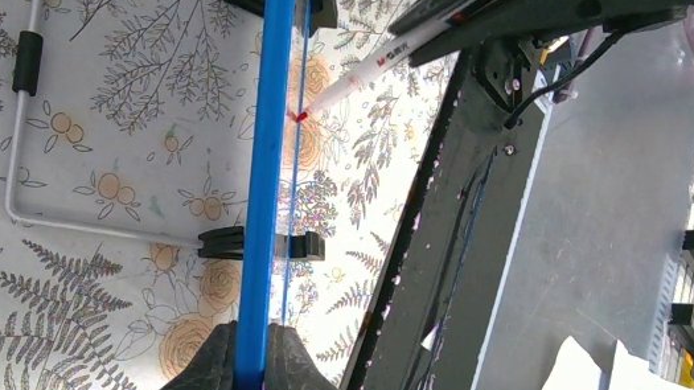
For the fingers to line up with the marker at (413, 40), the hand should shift 0.07 metres right.
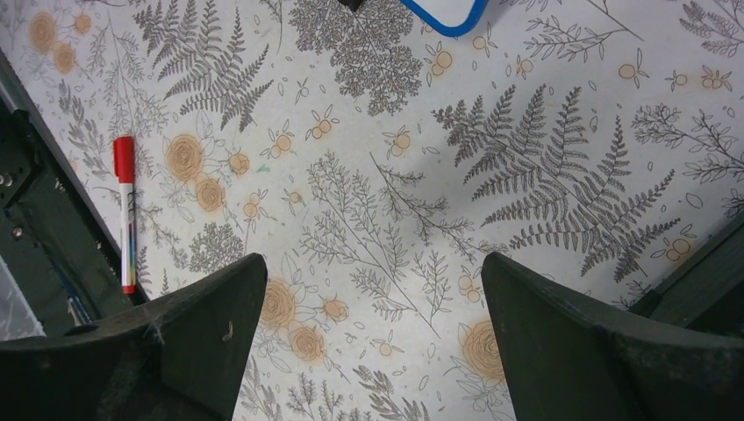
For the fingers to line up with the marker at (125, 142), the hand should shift 0.22 metres left.
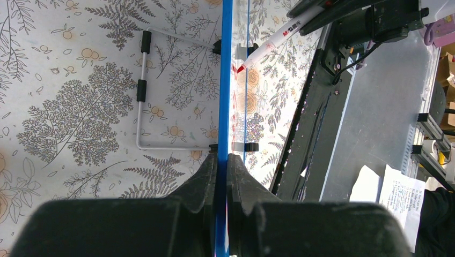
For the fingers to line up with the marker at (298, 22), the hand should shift 0.05 metres right.
